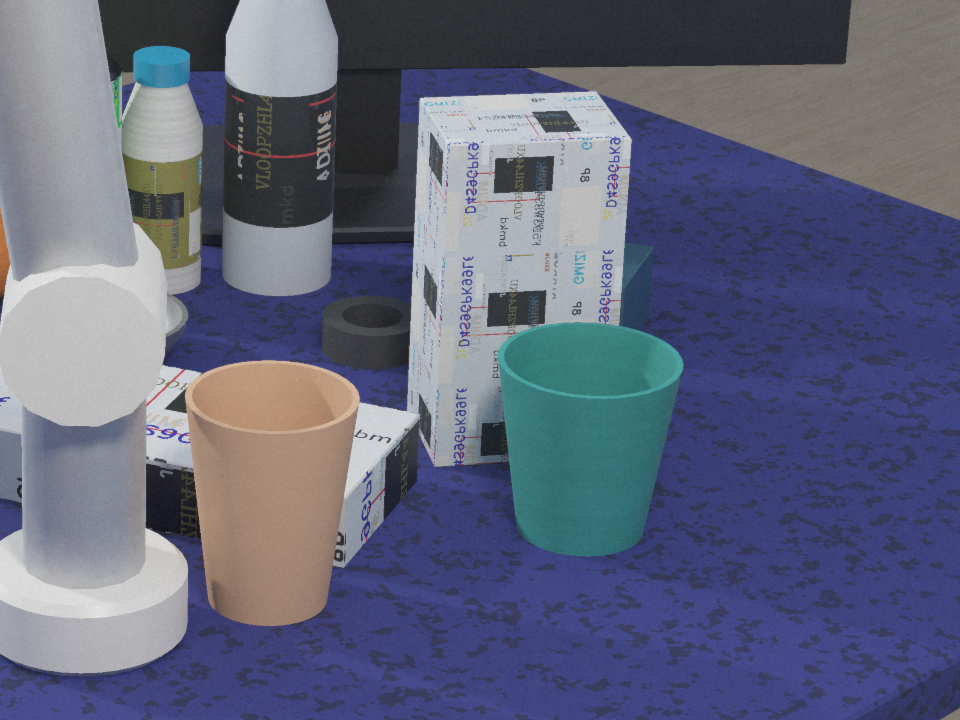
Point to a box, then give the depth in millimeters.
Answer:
(506,248), 1715 millimeters

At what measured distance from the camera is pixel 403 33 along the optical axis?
2.050m

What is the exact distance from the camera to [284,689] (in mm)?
1548

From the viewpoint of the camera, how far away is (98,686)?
60.77 inches

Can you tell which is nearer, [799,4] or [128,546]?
[128,546]

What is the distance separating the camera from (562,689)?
156.0cm

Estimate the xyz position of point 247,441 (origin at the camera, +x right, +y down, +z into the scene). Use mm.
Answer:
(-101, 35, 1551)

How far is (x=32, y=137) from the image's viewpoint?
4.802ft

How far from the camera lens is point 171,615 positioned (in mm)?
1561

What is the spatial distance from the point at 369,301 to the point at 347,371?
0.175 feet

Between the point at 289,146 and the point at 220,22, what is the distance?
6.02 inches

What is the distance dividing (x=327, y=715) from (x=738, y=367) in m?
0.432

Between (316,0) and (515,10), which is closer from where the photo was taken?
(316,0)

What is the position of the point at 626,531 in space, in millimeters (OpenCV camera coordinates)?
(69, 81, 1678)

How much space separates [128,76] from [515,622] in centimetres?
307.8

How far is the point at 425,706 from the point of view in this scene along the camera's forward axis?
60.65 inches

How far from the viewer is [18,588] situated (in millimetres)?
1548
